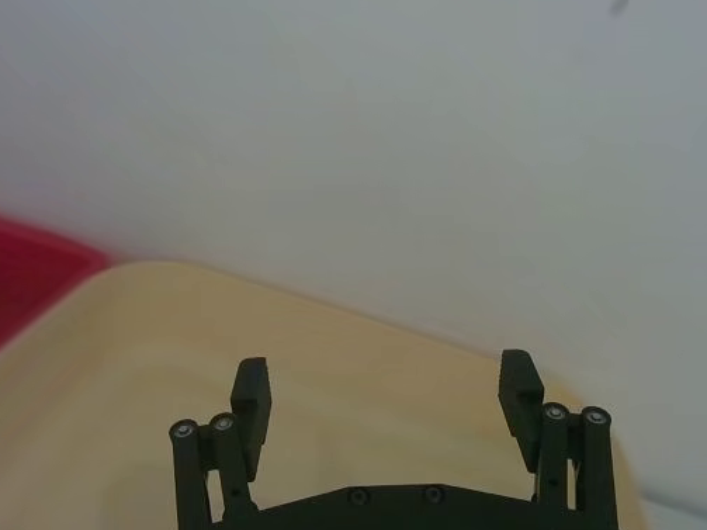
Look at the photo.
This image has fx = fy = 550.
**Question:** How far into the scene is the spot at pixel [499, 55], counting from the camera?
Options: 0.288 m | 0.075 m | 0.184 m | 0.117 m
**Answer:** 0.288 m

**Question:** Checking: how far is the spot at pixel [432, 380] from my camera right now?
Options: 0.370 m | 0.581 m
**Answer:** 0.370 m

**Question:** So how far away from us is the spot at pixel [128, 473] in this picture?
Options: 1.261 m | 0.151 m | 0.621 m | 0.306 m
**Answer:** 0.306 m

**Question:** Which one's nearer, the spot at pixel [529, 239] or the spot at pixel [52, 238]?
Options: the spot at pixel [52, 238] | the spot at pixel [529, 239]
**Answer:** the spot at pixel [529, 239]

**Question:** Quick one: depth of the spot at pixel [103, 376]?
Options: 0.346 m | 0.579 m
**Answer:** 0.346 m

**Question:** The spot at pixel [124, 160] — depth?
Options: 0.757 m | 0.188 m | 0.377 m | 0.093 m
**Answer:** 0.377 m

